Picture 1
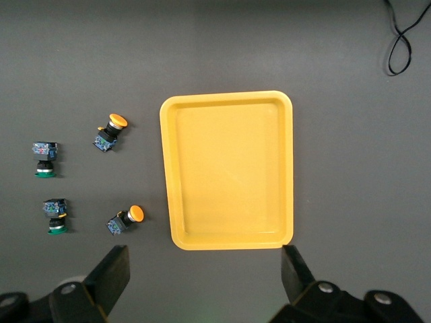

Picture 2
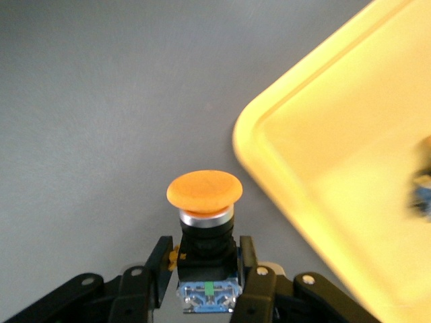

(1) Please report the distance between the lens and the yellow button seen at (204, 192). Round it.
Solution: roughly 13 centimeters
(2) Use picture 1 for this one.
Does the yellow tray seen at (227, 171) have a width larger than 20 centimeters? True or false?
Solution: true
